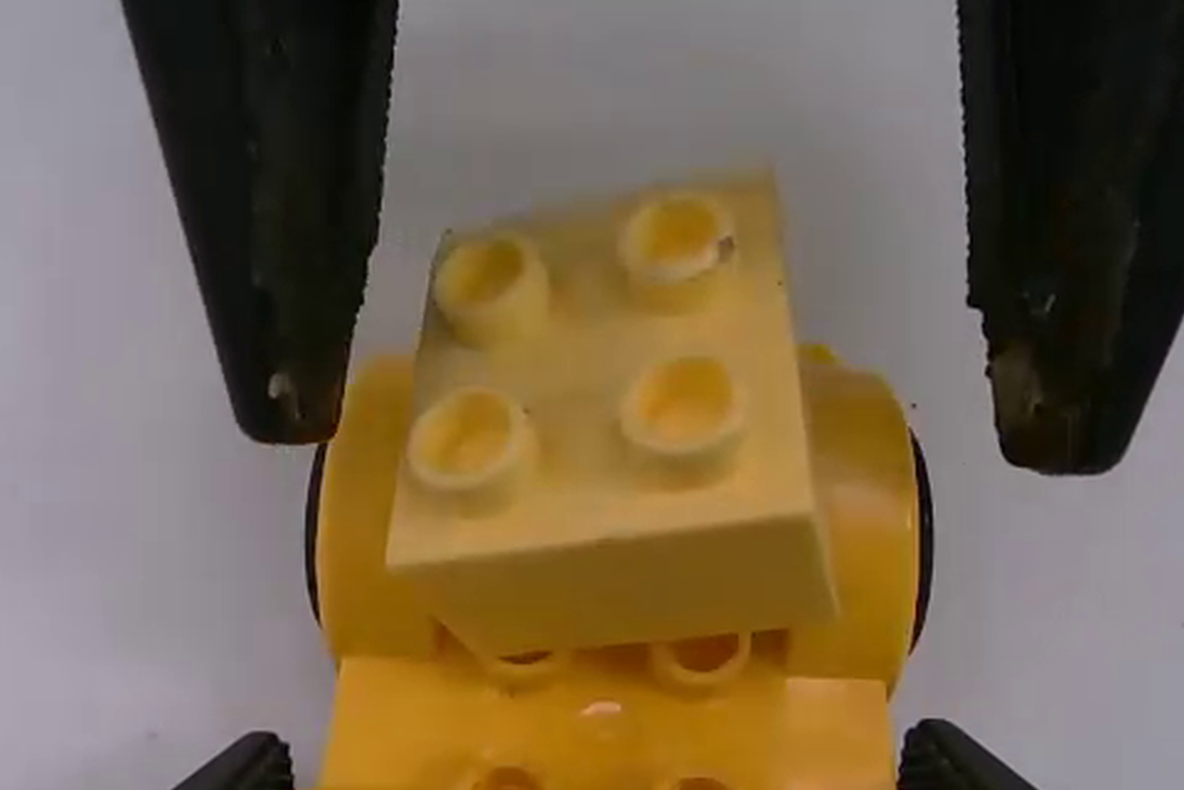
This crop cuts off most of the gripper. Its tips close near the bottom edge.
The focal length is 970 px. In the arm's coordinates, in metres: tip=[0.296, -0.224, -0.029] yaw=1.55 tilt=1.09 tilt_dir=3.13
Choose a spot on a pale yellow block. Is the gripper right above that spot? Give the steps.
Pale yellow block: at (611, 399)
Going straight down, the gripper lands at: (597, 781)
Gap right in the image: about 0.002 m
Gap up in the image: about 0.019 m
Image right, in the arm's axes = (cos(yaw), sin(yaw)) = (cos(1.55), sin(1.55)) = (0.021, 1.000)
Image up, in the arm's axes = (-sin(yaw), cos(yaw)) = (-1.000, 0.021)
Move = gap right * image right + gap up * image up = 0.002 * (0.021, 1.000) + 0.019 * (-1.000, 0.021) = (-0.019, 0.002) m
Target = tip + move = (0.296, -0.224) + (-0.019, 0.002) = (0.277, -0.222) m
Distance to move = sqrt((-0.019)^2 + 0.002^2) = 0.019 m
Lined up (within 0.02 m)? 0.019 < 0.02, so yes
